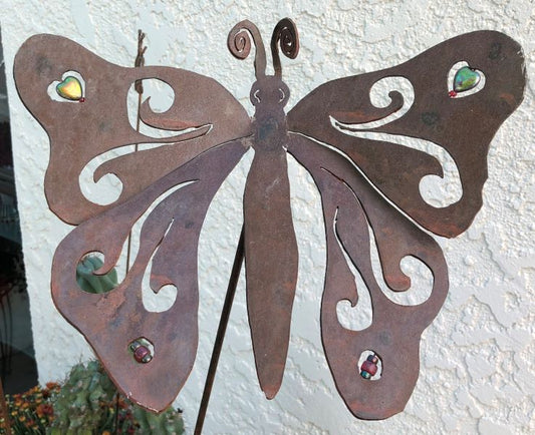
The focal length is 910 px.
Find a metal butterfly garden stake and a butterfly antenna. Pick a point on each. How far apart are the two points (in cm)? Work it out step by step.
Metal butterfly garden stake: pixel (271, 252), depth ≈ 51.3 cm
Butterfly antenna: pixel (284, 43), depth ≈ 53.4 cm
Offset in the image plane ≈ 12.2 cm
Depth offset = 53.4 - 51.3 = 2.1 cm
Distance = √(offset in the image plane² + depth offset²) = √(12.2² + 2.1²) = 12.4 cm
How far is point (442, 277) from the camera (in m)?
0.533
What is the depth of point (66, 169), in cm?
50.8
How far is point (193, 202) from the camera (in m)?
0.515
